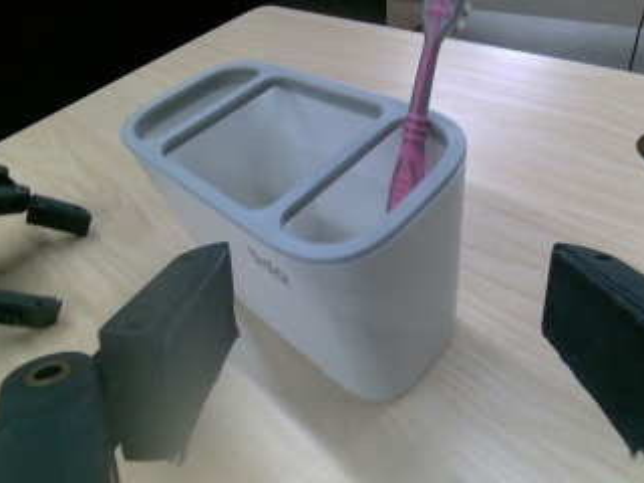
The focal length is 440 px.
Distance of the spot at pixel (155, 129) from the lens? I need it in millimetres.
approximately 215 millimeters
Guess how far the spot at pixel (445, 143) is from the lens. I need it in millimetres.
approximately 147 millimeters
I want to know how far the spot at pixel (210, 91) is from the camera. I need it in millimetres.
approximately 229 millimeters
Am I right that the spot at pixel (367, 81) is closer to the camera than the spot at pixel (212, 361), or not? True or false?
false
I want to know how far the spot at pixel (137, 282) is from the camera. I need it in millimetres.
approximately 297 millimeters
